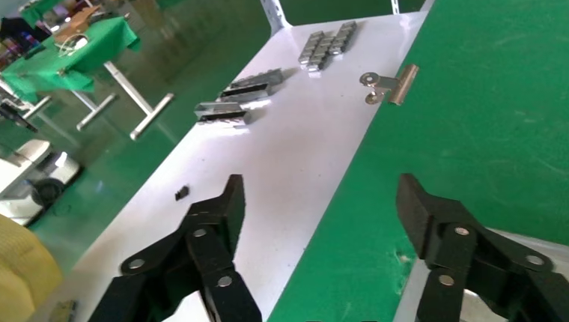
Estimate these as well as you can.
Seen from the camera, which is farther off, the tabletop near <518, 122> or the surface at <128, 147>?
the surface at <128, 147>
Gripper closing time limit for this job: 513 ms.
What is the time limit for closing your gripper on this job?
The gripper closing time limit is 513 ms.
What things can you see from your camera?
I can see my black gripper fingers, a green work surface, a white strip, several metal parts, a metal clip, a small dark piece, a yellow object at the left edge and a green-topped table in the background.
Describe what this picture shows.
Two black gripper fingers reach over a green and white work surface with groups of silver metal parts and a metal clip on it, while another green-covered table stands on the green floor behind.
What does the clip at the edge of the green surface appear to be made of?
It appears to be made of shiny metal.
